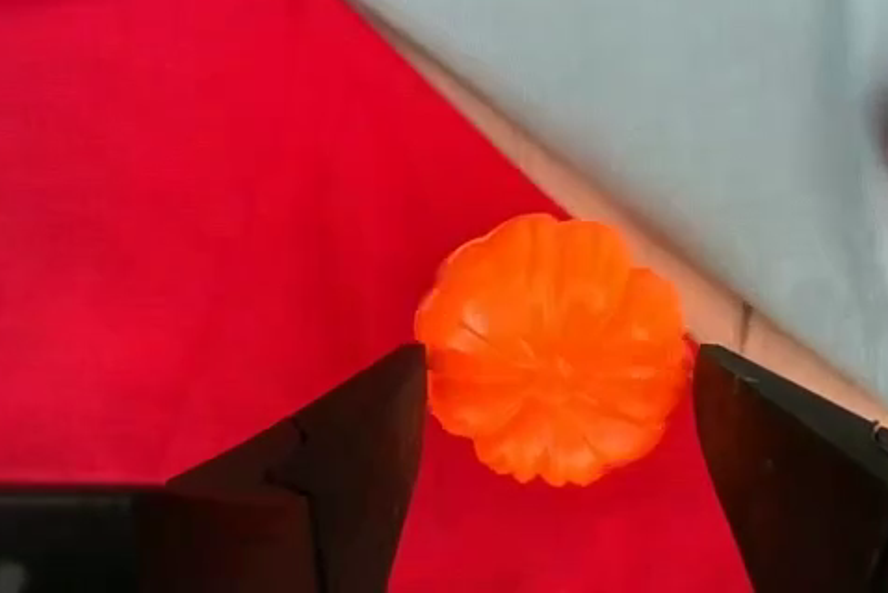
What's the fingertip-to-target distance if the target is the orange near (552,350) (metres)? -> around 0.009 metres
